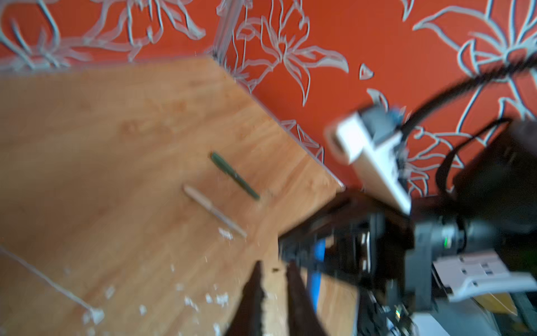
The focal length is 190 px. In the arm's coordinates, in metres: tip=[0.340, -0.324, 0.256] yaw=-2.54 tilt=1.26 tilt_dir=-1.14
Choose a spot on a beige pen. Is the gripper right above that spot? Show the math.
Beige pen: at (214, 211)
Going straight down, the gripper lands at: (183, 320)
Error right in the image ≈ 0.009 m
Error up in the image ≈ 0.146 m
Image right, in the arm's axes = (cos(yaw), sin(yaw)) = (cos(-2.54), sin(-2.54)) = (-0.824, -0.566)
Image up, in the arm's axes = (-sin(yaw), cos(yaw)) = (0.566, -0.824)
Move = error right × image right + error up × image up = 0.009 × (-0.824, -0.566) + 0.146 × (0.566, -0.824) = (0.075, -0.125) m
Goal = tip + move = (0.340, -0.324) + (0.075, -0.125) = (0.415, -0.449) m
Length of the move = √(0.075² + (-0.125)²) = 0.146 m
Lined up (within 0.02 m)? 0.146 ≥ 0.02, so no
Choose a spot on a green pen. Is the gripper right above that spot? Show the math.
Green pen: at (235, 175)
Going straight down, the gripper lands at: (183, 320)
Error right in the image ≈ 0.036 m
Error up in the image ≈ 0.230 m
Image right, in the arm's axes = (cos(yaw), sin(yaw)) = (cos(-2.54), sin(-2.54)) = (-0.824, -0.566)
Image up, in the arm's axes = (-sin(yaw), cos(yaw)) = (0.566, -0.824)
Move = error right × image right + error up × image up = 0.036 × (-0.824, -0.566) + 0.230 × (0.566, -0.824) = (0.101, -0.210) m
Goal = tip + move = (0.340, -0.324) + (0.101, -0.210) = (0.441, -0.534) m
Length of the move = √(0.101² + (-0.210)²) = 0.233 m
Lined up (within 0.02 m)? 0.233 ≥ 0.02, so no
